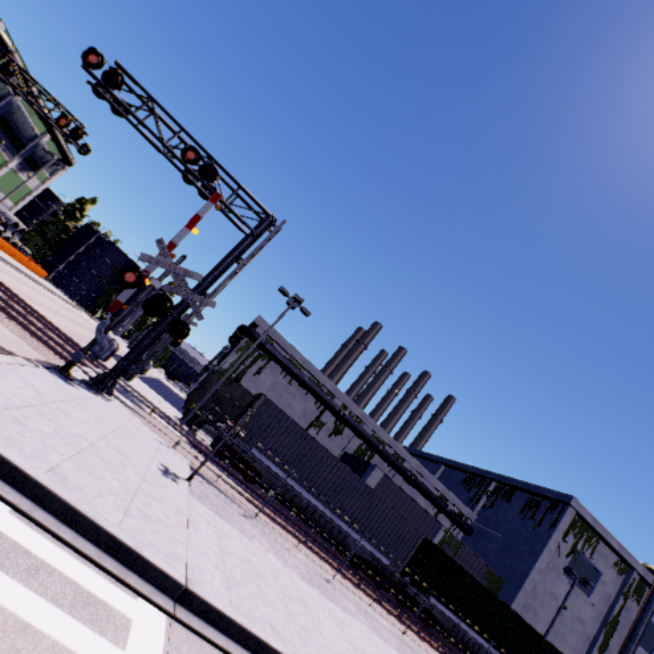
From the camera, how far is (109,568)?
5.24 metres

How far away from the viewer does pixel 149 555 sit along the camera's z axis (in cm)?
582

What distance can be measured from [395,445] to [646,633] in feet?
96.3

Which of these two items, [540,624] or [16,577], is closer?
[16,577]

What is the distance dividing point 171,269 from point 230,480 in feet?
31.6

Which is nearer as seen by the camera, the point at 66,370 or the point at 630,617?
the point at 66,370

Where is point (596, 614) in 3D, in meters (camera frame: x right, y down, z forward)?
(24.31, 26.06, 35.73)

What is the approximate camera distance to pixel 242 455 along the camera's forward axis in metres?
21.1

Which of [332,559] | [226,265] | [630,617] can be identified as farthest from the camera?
[630,617]

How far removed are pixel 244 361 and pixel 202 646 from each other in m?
34.0

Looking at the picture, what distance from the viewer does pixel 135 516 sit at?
6823 millimetres

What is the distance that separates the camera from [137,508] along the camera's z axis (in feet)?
23.6

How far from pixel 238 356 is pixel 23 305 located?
67.5 ft

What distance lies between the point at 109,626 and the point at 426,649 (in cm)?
1843

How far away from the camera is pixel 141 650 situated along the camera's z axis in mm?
4340

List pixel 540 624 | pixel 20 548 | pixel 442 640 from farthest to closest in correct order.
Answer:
1. pixel 540 624
2. pixel 442 640
3. pixel 20 548

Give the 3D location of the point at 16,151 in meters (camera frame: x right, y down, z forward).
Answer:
(-35.97, -20.00, 52.00)

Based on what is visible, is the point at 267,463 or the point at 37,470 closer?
the point at 37,470

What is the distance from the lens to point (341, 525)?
861 inches

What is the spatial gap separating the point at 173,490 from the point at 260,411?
1160 centimetres

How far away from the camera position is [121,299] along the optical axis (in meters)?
13.6

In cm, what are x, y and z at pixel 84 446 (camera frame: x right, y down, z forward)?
(-467, 234, 813)

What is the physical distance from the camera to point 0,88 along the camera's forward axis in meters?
44.3
